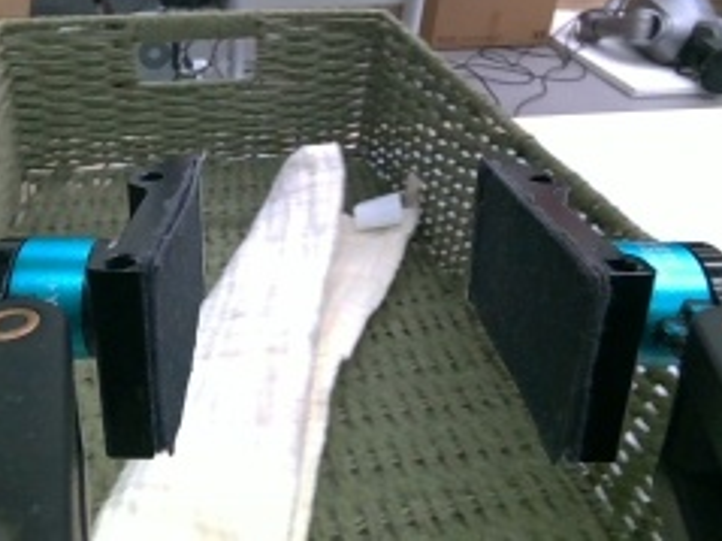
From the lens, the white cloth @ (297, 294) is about 13.2 inches away.
